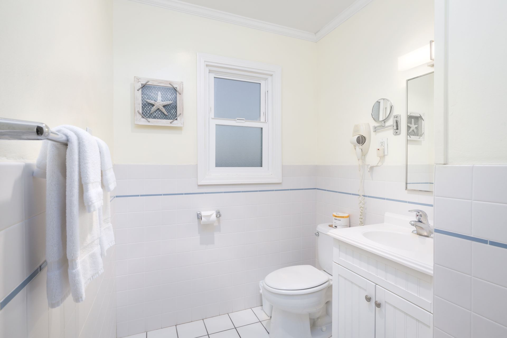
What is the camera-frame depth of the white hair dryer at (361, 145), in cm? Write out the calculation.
Edge pixels: (367, 123), (359, 160)
Physical span across the line of sight ≈ 28.7 cm
Apparent span = √((367 - 359)² + (160 - 123)²) = 38 px
Focal length ≈ 240 px
Depth = focal length · physical span / apparent span = 240 · 28.7 / 38 = 181.3 cm
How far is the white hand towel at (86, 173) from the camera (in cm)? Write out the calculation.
Edge pixels: (69, 126), (97, 210)
Physical span across the line of sight ≈ 20.7 cm
Apparent span = √((97 - 69)² + (210 - 126)²) = 89 px
Depth = focal length · physical span / apparent span = 240 · 20.7 / 89 = 55.8 cm
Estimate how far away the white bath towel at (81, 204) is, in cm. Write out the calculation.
Edge pixels: (70, 128), (84, 299)
Physical span across the line of sight ≈ 38.5 cm
Apparent span = √((84 - 70)² + (299 - 128)²) = 172 px
Depth = focal length · physical span / apparent span = 240 · 38.5 / 172 = 53.7 cm
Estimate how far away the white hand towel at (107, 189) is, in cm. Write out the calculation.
Edge pixels: (99, 138), (105, 253)
Physical span across the line of sight ≈ 36.2 cm
Apparent span = √((105 - 99)² + (253 - 138)²) = 115 px
Depth = focal length · physical span / apparent span = 240 · 36.2 / 115 = 75.5 cm
